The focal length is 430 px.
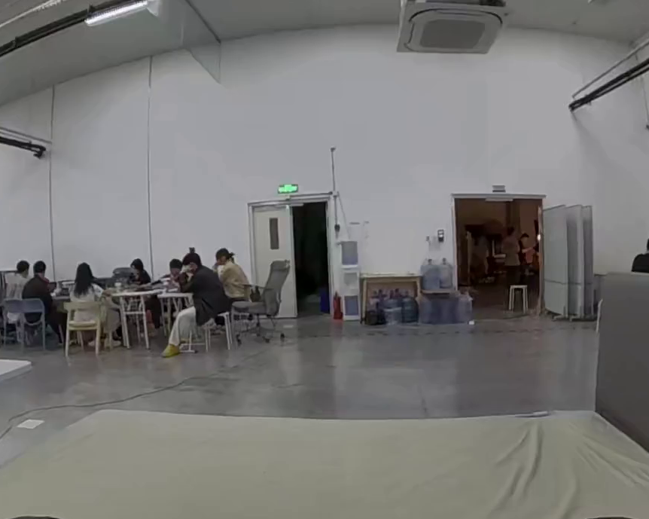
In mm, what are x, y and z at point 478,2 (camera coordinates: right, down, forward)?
(1406, -2423, 3407)

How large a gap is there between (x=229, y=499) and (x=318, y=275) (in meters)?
6.806

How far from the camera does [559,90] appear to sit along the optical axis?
690.1 centimetres

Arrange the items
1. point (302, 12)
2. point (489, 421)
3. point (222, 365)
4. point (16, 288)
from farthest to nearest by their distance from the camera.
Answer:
point (302, 12) → point (16, 288) → point (222, 365) → point (489, 421)

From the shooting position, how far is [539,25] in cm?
674.5

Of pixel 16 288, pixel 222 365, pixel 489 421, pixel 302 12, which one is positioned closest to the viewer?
pixel 489 421

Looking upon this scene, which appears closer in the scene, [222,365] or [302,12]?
[222,365]

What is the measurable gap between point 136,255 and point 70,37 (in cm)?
435.7

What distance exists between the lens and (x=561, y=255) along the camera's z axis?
6.171 metres

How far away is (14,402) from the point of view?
2.978 meters

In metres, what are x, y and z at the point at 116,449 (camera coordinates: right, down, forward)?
(-0.688, 0.604, 1.198)

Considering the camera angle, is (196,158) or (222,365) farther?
(196,158)

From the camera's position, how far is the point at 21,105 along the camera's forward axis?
317.25 inches

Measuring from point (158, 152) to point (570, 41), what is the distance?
820.1 centimetres

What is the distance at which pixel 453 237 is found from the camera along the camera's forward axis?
7103 mm

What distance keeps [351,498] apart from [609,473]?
0.694 metres

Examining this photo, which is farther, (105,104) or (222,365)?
(105,104)

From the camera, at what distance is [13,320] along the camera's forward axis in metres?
5.274

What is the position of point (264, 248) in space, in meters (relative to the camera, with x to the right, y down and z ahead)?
(-1.047, -0.194, 7.468)

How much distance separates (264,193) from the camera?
7.456 metres

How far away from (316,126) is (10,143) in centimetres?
597.0

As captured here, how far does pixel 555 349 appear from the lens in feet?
14.599

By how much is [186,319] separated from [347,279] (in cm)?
310.1
